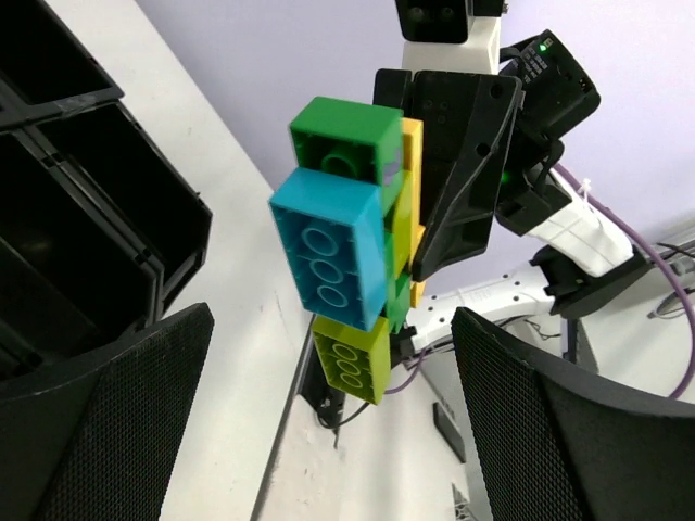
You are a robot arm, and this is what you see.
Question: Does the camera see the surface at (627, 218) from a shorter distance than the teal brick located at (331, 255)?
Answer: No.

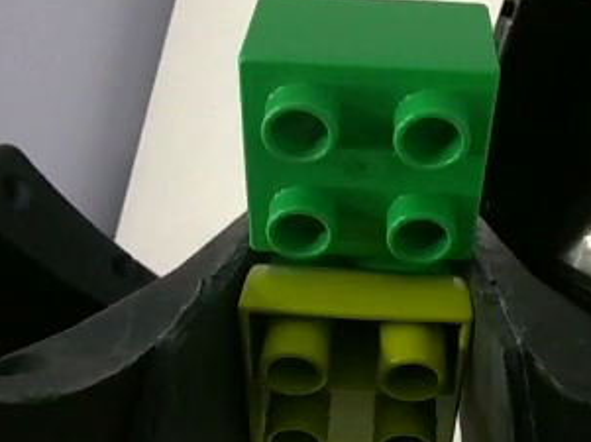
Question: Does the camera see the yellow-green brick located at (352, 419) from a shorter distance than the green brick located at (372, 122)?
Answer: No.

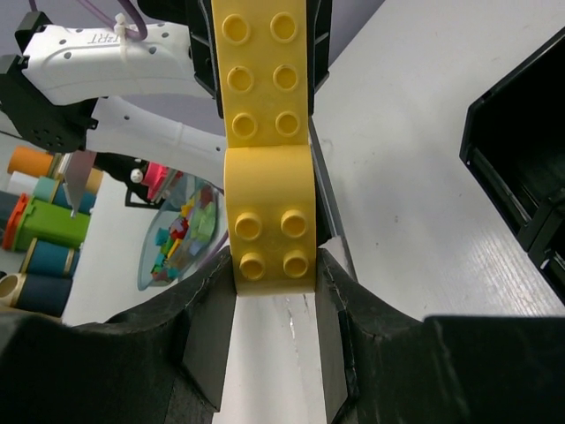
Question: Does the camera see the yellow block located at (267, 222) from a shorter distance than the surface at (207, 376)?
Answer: No.

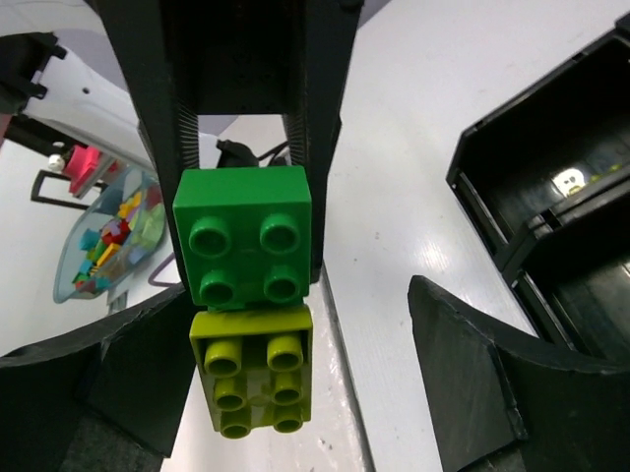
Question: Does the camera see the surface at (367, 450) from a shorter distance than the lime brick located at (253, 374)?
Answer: No.

